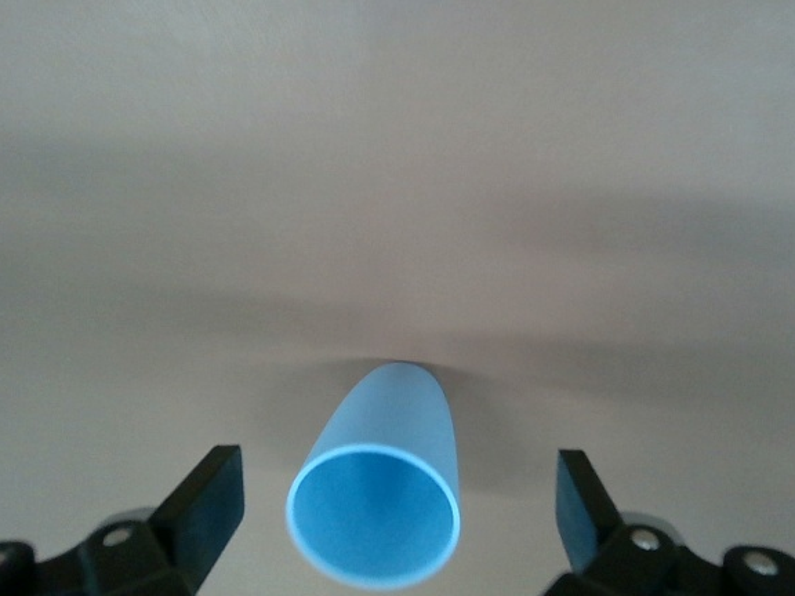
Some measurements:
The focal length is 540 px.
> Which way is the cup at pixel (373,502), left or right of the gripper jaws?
Left, judging by the image.
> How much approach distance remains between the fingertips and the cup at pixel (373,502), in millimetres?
Around 115 millimetres to go.
